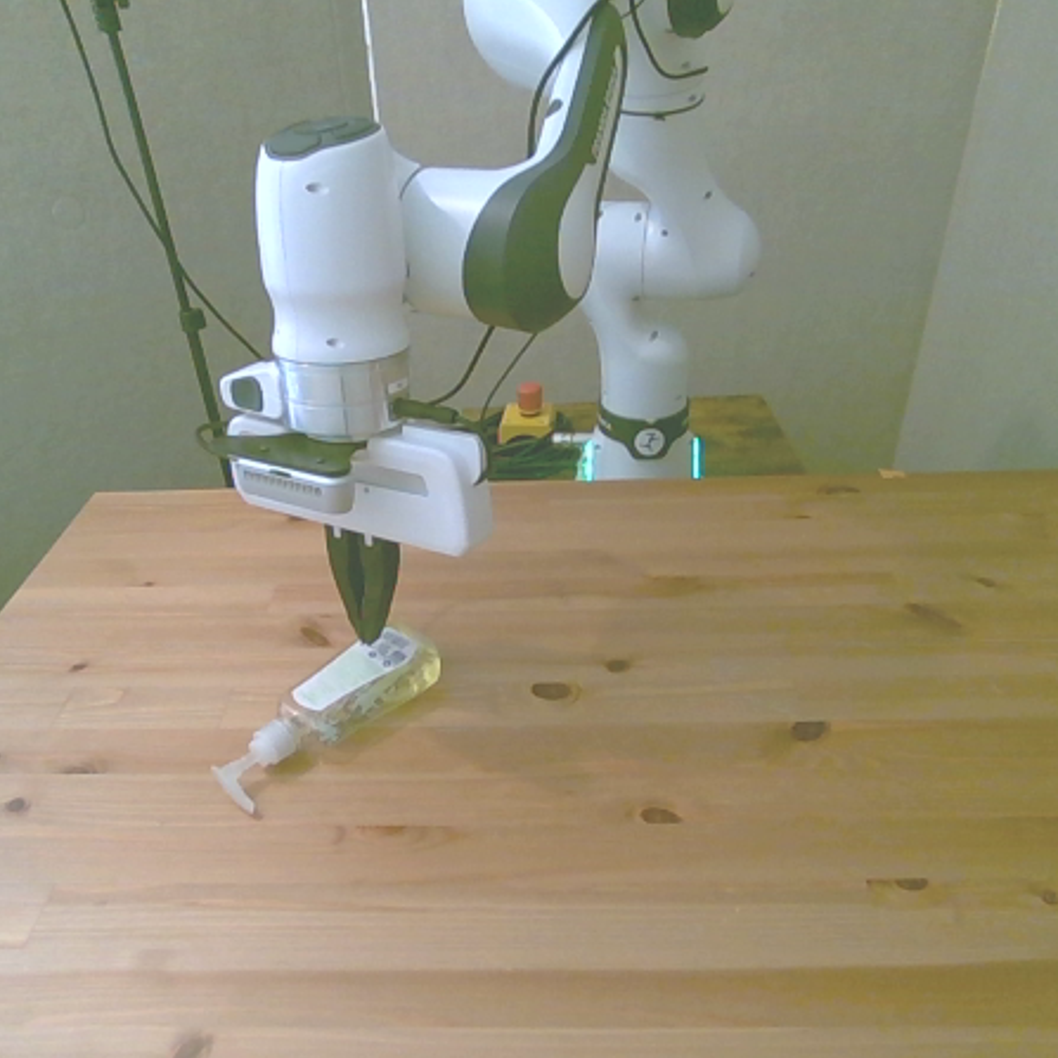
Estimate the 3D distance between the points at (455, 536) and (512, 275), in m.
0.16
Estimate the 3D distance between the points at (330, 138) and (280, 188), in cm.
3.9
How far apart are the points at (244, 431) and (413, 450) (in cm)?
14.0
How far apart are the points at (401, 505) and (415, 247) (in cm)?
16.3
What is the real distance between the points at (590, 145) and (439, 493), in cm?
24.4
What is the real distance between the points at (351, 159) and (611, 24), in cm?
23.6
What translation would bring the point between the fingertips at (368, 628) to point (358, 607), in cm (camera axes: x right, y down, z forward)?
-0.4, -1.7, -2.1
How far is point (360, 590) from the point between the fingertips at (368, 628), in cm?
4.2
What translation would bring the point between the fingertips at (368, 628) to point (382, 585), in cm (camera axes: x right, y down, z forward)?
1.4, -3.3, -2.6
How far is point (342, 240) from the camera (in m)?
0.53
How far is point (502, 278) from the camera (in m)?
0.56
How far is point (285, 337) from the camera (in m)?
0.56
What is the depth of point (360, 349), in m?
0.56
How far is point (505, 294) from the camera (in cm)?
56.7
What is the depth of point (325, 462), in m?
0.63
